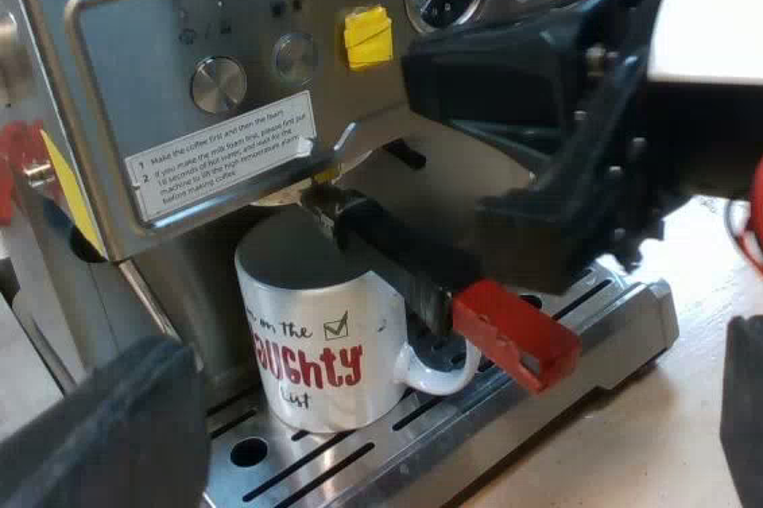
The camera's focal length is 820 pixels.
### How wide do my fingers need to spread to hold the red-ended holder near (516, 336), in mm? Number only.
25

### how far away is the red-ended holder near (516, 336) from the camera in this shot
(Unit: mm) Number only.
286

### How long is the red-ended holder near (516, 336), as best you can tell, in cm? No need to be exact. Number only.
5

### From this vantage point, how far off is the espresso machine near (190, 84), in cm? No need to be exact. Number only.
27

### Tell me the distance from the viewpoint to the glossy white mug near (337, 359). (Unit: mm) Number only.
411

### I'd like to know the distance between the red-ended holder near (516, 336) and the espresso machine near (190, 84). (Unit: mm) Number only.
140

